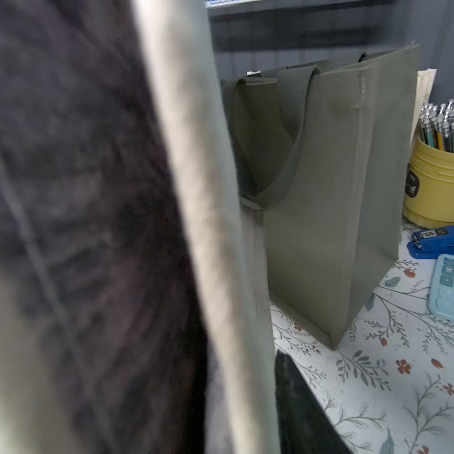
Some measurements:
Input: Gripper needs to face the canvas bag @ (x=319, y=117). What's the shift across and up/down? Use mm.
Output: 75 millimeters to the right / 63 millimeters up
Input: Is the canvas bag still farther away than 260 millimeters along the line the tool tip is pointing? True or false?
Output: False
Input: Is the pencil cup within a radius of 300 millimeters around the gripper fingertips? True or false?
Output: False
